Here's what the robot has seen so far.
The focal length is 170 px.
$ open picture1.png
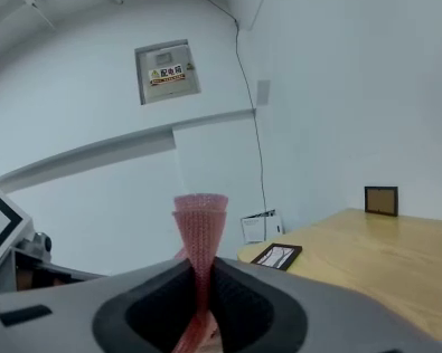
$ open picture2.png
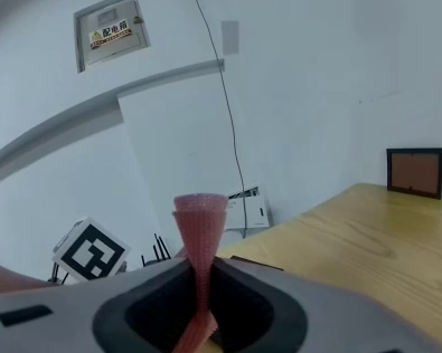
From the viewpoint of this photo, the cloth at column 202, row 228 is 3.9 inches away.
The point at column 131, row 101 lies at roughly 33.0 inches from the camera.
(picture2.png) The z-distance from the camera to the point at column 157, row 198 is 36.5 inches.
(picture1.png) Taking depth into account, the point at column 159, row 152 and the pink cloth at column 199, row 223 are 50.1 inches apart.
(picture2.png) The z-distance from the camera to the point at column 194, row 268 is 3.7 inches.
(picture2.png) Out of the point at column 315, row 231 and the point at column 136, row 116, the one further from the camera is the point at column 136, row 116.
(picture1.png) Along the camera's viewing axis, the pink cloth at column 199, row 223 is 3.9 inches out.
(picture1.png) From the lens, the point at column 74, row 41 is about 39.2 inches away.
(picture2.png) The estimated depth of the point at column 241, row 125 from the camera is 39.0 inches.
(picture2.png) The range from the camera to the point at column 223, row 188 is 39.5 inches.
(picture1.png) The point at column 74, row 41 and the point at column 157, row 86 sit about 42.7 inches from each other.
